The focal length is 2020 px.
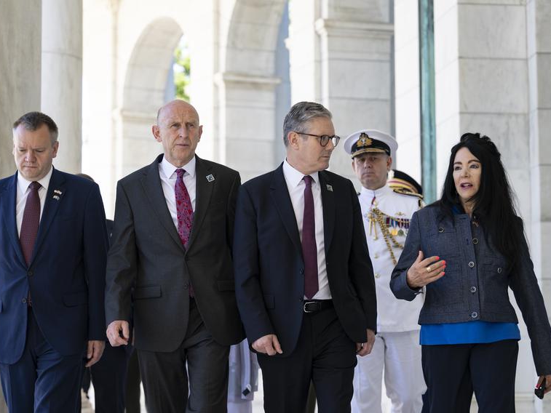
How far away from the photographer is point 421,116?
19618mm

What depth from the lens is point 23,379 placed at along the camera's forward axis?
35.3 ft

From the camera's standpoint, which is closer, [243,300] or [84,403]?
[243,300]

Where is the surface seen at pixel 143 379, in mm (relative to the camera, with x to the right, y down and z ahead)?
(-725, 951, 11113)

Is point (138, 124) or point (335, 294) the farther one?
point (138, 124)

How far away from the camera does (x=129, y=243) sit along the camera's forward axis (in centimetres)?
1110

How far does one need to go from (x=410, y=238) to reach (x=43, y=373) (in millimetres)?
2130

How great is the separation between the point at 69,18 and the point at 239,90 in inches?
430

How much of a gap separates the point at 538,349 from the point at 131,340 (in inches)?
113

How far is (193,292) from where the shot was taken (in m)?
10.9

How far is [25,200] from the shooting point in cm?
1123

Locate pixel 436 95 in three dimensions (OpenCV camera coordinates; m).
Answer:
(1.50, -1.03, 18.82)

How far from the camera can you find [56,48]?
74.5 feet

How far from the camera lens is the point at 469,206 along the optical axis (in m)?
10.9

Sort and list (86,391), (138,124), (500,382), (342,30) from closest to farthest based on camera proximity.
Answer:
(500,382), (86,391), (342,30), (138,124)

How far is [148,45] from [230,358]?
98.9 feet

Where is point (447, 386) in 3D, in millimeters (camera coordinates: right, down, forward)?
(878, 920, 10326)

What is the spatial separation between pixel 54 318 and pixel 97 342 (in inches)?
14.3

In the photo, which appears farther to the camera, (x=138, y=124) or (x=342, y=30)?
(x=138, y=124)

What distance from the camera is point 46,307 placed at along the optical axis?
10805mm

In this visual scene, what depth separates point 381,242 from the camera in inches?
565

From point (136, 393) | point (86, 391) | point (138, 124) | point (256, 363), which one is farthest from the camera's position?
point (138, 124)

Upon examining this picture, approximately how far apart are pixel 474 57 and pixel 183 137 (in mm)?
6852
